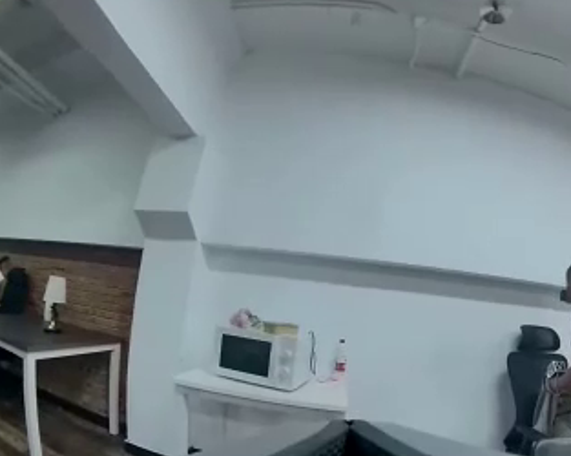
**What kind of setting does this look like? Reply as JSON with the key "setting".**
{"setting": "indoor room, possibly an office"}

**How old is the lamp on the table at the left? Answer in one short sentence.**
I can't tell the lamp's age from the photo.

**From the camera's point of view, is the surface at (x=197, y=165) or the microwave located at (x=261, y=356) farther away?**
the surface at (x=197, y=165)

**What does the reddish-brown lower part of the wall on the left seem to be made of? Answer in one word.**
Brick

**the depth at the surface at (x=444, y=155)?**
1.66 metres

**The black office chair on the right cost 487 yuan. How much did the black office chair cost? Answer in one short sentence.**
The black office chair cost 487 yuan.

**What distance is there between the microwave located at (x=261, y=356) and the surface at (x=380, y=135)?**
1.55 metres

